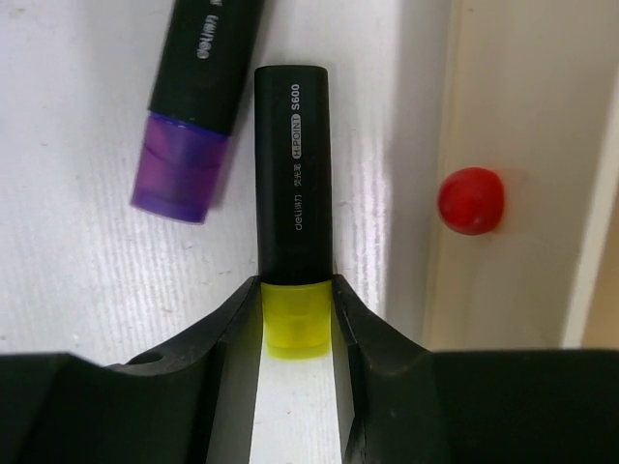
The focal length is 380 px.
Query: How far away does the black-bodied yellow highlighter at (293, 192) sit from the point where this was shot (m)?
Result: Approx. 0.128 m
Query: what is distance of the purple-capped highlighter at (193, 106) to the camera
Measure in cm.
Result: Approx. 11.7 cm
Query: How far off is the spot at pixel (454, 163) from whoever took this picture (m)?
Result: Approx. 0.135 m
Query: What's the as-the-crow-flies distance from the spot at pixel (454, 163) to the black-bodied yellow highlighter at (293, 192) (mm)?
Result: Approx. 58 mm
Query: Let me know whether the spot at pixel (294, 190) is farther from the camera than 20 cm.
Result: No
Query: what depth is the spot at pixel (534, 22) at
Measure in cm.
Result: Approx. 8.8 cm
